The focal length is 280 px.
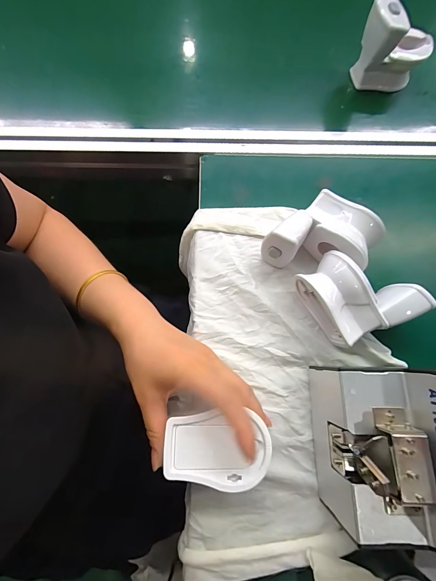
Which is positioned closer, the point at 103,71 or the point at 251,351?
the point at 251,351

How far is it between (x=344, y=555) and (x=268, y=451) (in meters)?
0.132

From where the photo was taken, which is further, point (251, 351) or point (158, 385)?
point (251, 351)

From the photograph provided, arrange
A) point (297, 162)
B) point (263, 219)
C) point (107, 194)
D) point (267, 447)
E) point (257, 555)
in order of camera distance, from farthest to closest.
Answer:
point (107, 194) → point (297, 162) → point (263, 219) → point (257, 555) → point (267, 447)

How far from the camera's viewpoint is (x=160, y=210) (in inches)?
40.13

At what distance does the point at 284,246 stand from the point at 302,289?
0.057 metres

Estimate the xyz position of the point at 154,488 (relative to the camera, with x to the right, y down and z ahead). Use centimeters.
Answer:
(-7.8, 24.1, 35.7)

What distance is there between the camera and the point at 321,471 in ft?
0.988

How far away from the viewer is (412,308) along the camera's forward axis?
0.940 feet

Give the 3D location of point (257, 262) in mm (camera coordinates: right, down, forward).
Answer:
(50, -36, 355)

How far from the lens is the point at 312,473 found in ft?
0.991

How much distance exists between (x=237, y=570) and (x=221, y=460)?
0.122 meters

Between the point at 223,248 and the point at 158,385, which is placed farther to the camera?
the point at 223,248

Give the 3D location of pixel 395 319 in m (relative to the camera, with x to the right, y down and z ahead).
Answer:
(0.177, 0.028, 0.290)

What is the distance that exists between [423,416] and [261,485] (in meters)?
0.166

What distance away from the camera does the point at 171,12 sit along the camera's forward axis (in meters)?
0.652

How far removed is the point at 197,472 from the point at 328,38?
97.3 centimetres

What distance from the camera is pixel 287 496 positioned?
0.979 feet

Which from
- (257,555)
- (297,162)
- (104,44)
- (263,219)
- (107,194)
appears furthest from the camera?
(107,194)

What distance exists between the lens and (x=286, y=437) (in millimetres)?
310

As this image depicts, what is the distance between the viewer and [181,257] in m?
0.431

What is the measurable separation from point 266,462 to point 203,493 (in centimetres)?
9.8

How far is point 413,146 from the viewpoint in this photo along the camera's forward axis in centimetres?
40.3
